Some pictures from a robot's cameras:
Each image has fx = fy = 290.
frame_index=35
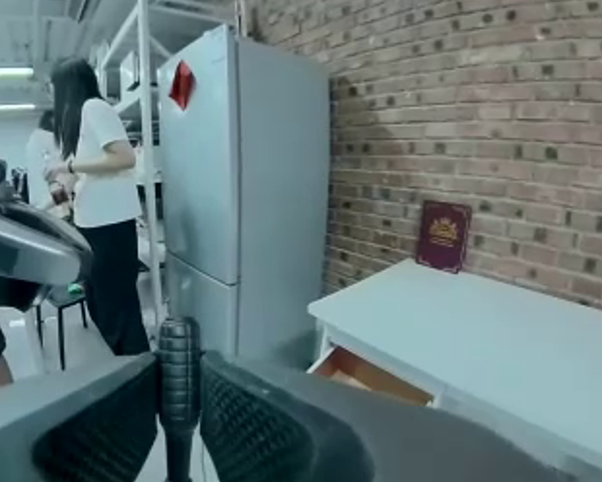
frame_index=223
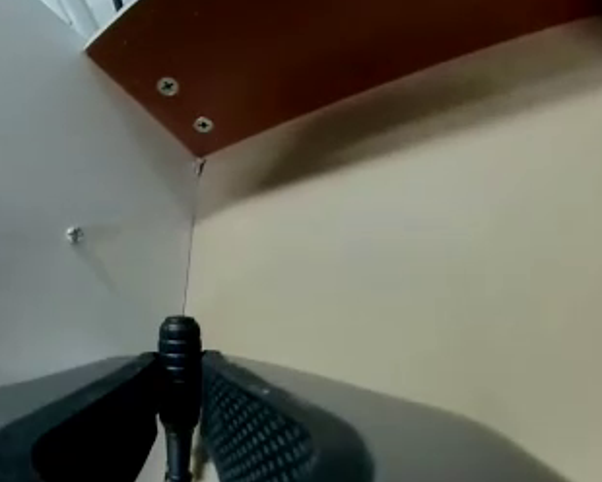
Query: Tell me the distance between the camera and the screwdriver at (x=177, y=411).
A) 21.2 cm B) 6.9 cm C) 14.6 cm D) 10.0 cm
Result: D)
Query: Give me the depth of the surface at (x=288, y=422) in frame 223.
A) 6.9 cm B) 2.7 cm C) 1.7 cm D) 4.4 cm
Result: A)
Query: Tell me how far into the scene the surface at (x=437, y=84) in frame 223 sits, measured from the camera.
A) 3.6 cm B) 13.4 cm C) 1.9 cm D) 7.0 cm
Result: B)
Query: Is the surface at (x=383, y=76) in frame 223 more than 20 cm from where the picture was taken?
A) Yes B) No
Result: B)
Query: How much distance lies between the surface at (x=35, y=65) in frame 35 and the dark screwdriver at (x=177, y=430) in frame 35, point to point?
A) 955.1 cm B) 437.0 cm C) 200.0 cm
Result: B)
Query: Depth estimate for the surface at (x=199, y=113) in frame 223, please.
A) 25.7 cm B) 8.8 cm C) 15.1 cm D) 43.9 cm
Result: C)
